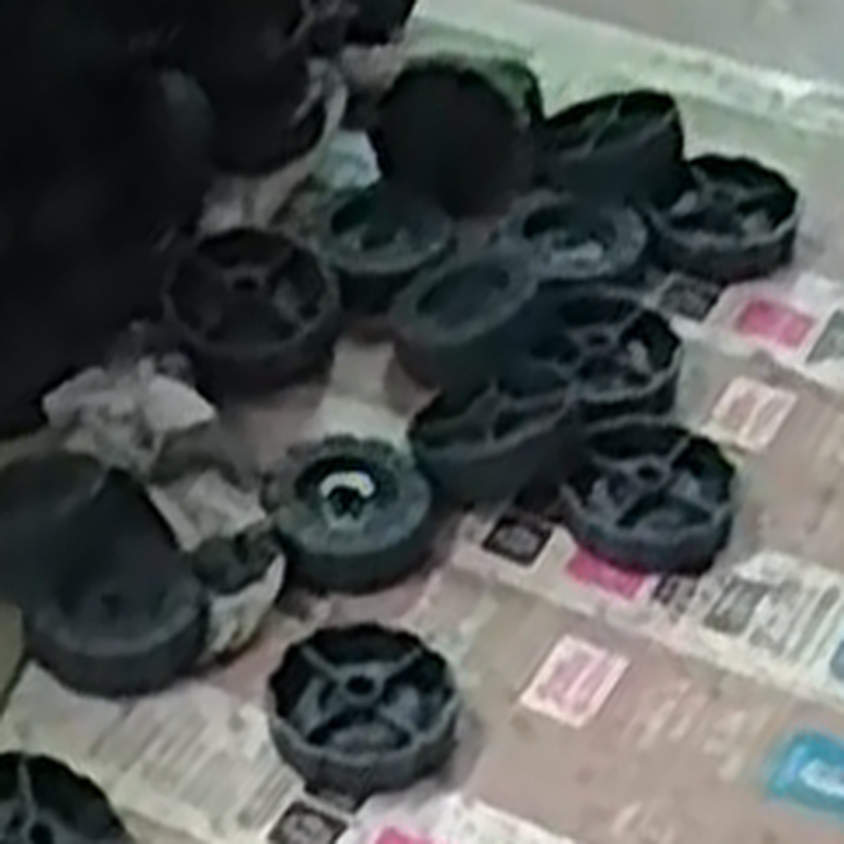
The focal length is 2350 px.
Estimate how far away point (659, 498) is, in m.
0.519
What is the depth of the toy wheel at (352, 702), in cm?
49.1
